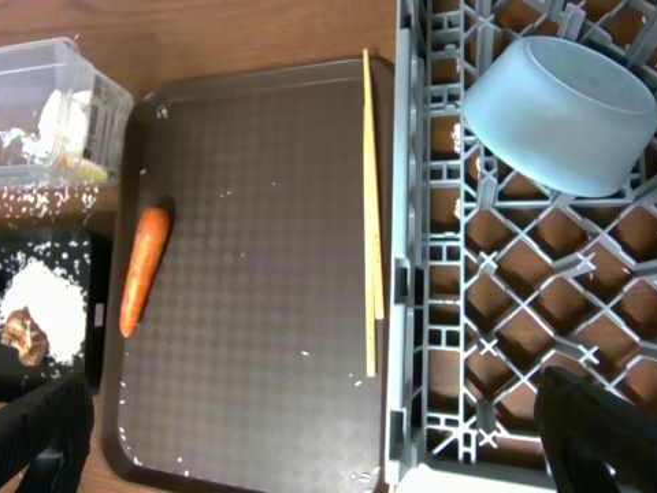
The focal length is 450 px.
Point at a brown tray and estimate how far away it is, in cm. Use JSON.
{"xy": [242, 401], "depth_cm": 41.1}
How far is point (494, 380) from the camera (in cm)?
34.3
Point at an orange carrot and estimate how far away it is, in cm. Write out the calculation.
Position in the image: (152, 233)
Endpoints: (126, 337), (158, 208)
Apparent size = sqrt((158 - 126)^2 + (337 - 208)^2) = 133 px
Actual size: about 13.8 cm
Distance = focal length * actual size / apparent size = 450 * 13.8 / 133 = 46.7 cm
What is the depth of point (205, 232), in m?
0.449
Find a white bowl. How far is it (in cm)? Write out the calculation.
Position in the image: (559, 110)
Endpoints: (489, 70), (635, 158)
Apparent size = sqrt((635 - 489)^2 + (158 - 70)^2) = 170 px
Actual size: about 10.0 cm
Distance = focal length * actual size / apparent size = 450 * 10.0 / 170 = 26.5 cm
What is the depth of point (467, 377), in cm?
34.9
